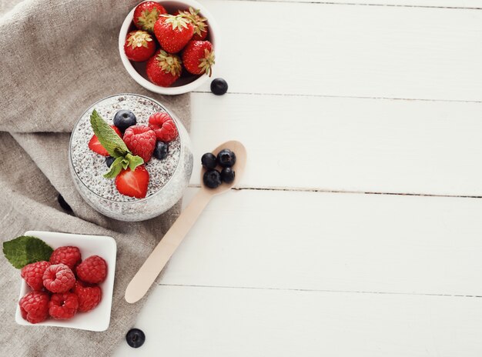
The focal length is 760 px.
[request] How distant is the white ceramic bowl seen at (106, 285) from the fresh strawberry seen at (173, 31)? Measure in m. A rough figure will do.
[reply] Roughly 0.21 meters.
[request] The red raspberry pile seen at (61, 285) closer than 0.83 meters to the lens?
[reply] Yes.
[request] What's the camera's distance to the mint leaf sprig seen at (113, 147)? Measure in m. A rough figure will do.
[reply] 0.54 meters, roughly.
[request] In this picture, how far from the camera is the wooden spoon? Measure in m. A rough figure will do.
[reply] 0.63 meters, roughly.
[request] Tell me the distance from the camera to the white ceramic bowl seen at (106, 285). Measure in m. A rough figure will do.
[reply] Maybe 0.60 meters.
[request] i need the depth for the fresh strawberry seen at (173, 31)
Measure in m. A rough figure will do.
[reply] The depth is 0.59 meters.
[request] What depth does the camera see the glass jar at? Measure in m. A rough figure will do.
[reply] Approximately 0.57 meters.
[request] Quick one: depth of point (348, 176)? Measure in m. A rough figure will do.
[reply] Roughly 0.67 meters.
